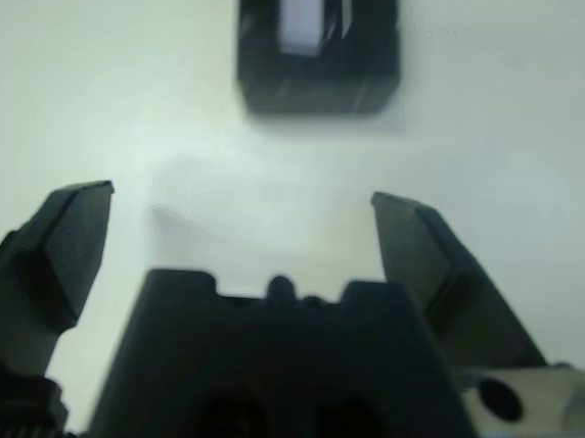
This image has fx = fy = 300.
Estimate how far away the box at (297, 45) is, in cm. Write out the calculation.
Real span ~ 6.1 cm
Edge pixels: (238, 45), (399, 45)
Span in pixels = 399 - 238 = 161 px
Depth = focal length * real span / span in pixels = 300 * 6.1 / 161 = 11.4 cm
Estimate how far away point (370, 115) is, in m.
0.13
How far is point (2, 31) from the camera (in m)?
0.16
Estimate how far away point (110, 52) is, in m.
0.15
